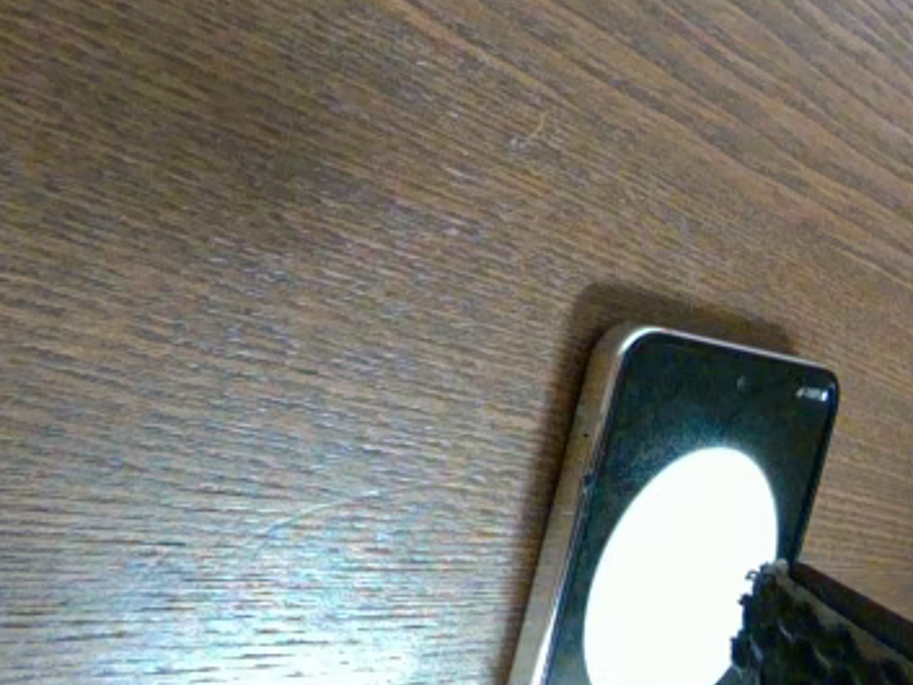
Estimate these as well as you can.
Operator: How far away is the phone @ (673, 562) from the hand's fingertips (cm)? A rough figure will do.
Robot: 9 cm
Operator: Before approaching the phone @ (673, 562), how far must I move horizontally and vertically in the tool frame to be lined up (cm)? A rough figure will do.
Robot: right by 6 cm, down by 4 cm
